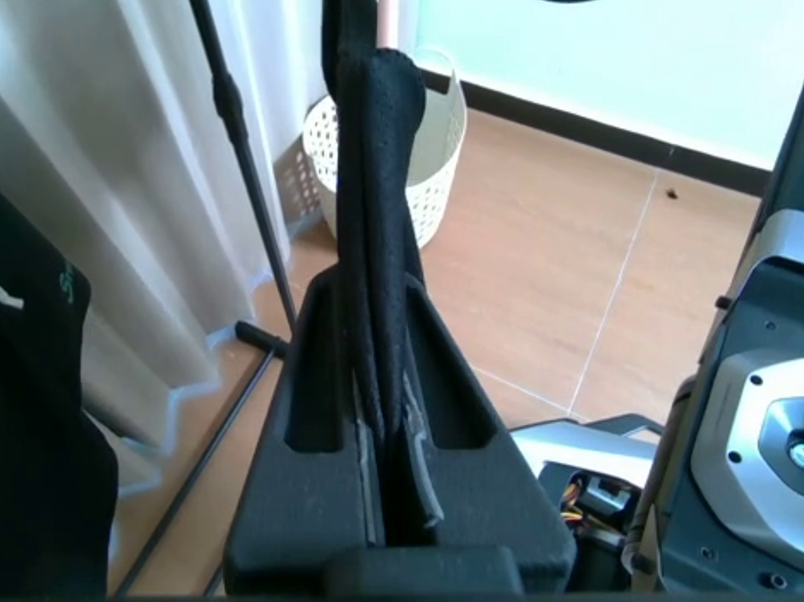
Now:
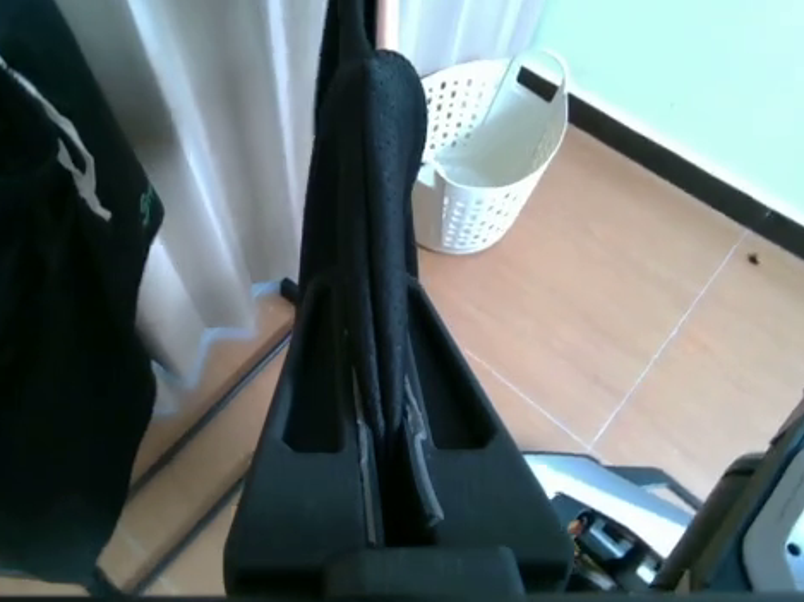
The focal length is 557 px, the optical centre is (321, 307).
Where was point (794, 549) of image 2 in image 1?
[735, 457]
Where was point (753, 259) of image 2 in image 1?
[671, 195]
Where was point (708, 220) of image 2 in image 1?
[622, 168]
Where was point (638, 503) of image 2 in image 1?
[623, 451]
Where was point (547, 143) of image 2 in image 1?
[454, 132]
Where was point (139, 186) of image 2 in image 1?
[56, 267]
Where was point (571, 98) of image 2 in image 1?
[464, 85]
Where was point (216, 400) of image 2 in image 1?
[197, 458]
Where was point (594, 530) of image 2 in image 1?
[591, 490]
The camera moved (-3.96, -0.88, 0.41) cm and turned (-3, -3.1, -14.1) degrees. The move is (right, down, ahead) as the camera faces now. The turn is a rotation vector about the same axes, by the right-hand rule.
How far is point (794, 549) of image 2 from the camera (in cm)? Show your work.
Match in image 1: (735, 457)
Lens distortion: too large to triangulate
Depth ~ 35.6 cm
